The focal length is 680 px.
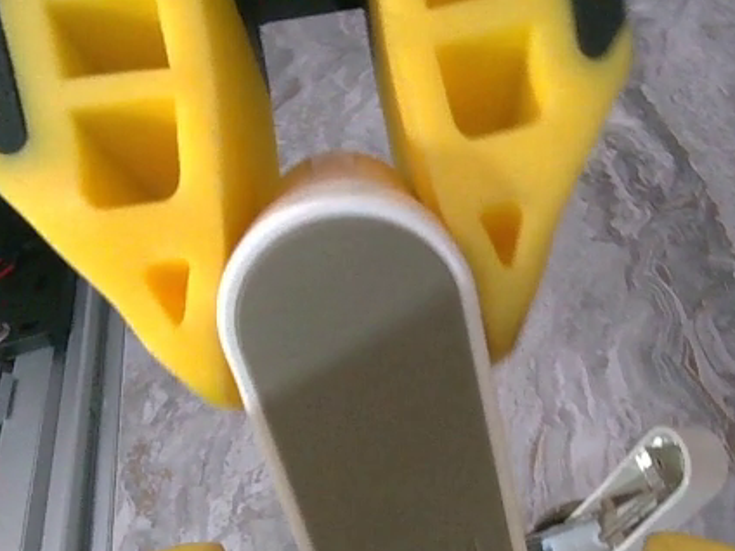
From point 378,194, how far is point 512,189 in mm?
15

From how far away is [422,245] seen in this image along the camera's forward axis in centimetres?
6.8

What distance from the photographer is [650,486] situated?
19.8cm

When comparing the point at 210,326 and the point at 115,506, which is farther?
the point at 115,506

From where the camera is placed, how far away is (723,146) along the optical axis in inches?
14.64

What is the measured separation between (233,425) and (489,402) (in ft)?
0.849

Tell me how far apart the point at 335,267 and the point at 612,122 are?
1.263ft

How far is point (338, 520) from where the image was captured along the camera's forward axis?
8.0cm

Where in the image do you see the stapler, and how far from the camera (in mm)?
(371,435), 75 mm

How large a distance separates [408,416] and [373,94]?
1.434ft

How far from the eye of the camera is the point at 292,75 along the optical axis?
0.533 m

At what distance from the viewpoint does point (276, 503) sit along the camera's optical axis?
0.927ft

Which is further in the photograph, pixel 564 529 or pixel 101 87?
pixel 564 529

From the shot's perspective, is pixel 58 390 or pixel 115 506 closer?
pixel 115 506

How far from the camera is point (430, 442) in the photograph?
76 mm

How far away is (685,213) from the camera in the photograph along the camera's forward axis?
0.343m

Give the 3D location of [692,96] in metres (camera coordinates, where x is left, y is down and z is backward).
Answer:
(-0.202, -0.112, -0.409)

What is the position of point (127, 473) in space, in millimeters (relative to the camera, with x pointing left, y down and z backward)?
(108, 90, -311)
